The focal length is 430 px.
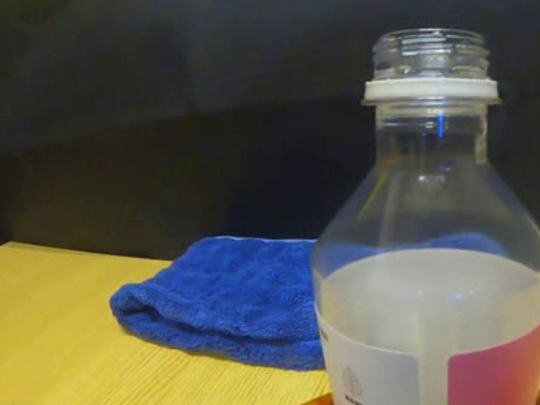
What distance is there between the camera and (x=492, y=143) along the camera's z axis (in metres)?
0.320

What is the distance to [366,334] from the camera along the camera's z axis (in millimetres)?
74

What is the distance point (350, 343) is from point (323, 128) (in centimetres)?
31.5

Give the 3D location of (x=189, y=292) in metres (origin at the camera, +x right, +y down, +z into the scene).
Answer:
(-0.071, 0.080, 0.334)

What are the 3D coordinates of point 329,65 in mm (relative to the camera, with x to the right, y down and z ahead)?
(46, -138, 352)

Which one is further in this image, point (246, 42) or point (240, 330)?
point (246, 42)

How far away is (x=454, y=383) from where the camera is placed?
67 mm

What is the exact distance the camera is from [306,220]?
0.412 m

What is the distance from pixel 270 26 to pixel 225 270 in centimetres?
25.4

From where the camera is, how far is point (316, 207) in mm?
402

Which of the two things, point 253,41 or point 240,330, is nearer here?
point 240,330

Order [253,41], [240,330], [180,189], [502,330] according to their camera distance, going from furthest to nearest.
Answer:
[180,189]
[253,41]
[240,330]
[502,330]

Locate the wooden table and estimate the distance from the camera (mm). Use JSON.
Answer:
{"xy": [116, 392], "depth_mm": 254}

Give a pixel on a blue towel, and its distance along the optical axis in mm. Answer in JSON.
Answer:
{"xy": [225, 301], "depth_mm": 309}

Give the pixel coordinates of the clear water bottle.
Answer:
(435,262)

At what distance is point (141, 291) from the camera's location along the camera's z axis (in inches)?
12.91

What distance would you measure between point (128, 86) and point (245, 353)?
344 millimetres

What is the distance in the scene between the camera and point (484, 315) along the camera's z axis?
0.065 m

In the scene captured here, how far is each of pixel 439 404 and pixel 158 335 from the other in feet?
0.928

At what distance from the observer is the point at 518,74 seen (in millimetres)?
293
